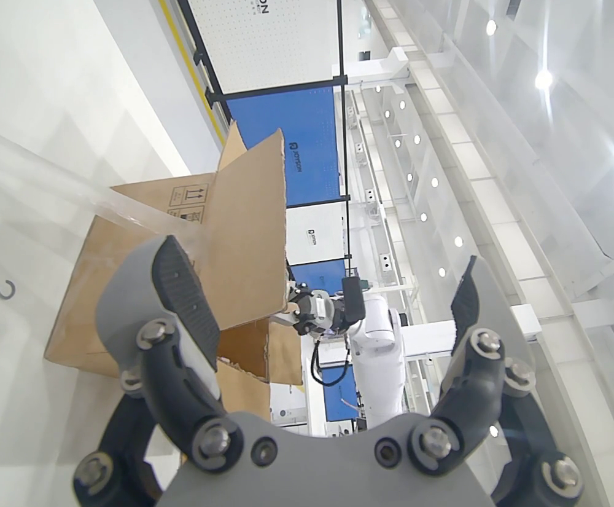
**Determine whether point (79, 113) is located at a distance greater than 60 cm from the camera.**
No

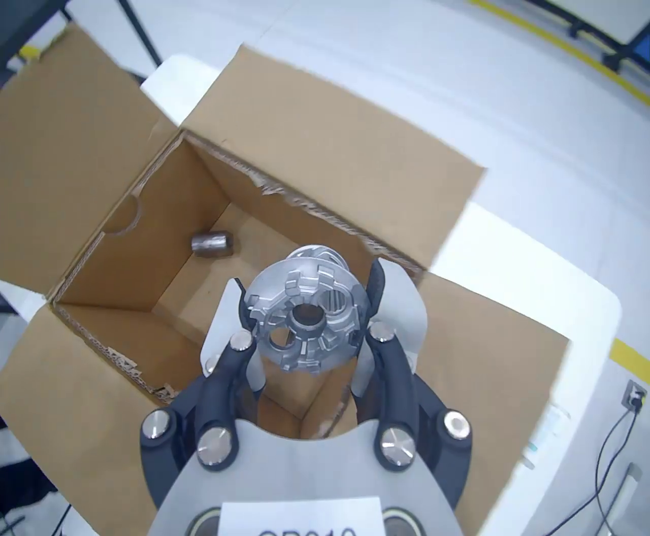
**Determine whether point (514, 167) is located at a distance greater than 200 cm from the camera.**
No

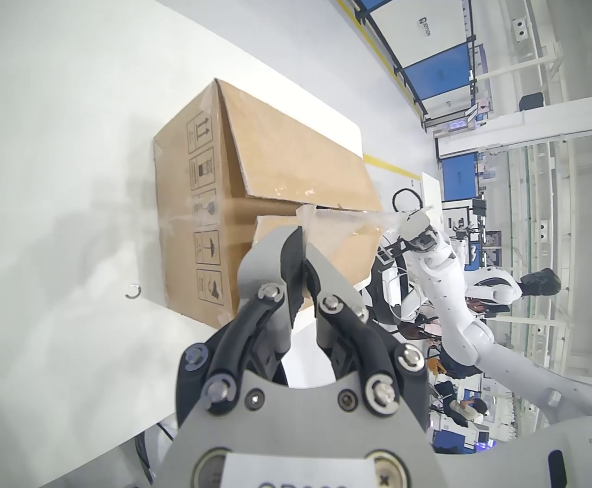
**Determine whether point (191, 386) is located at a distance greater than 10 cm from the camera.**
No

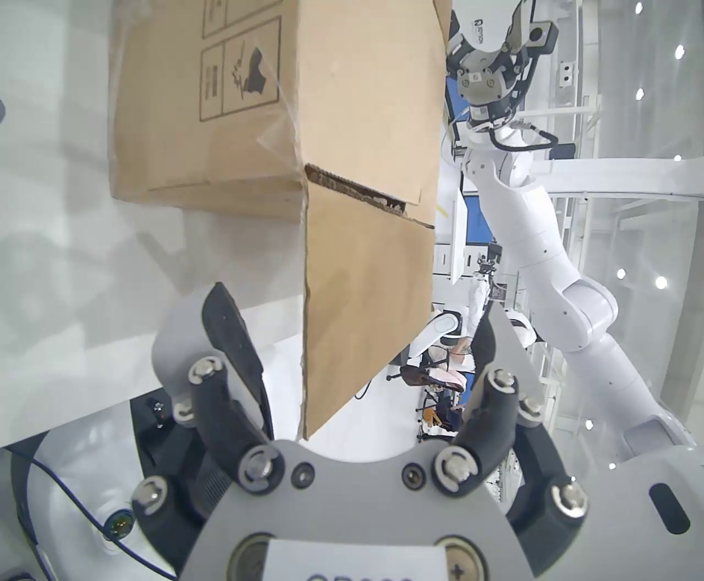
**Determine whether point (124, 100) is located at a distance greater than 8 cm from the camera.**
Yes

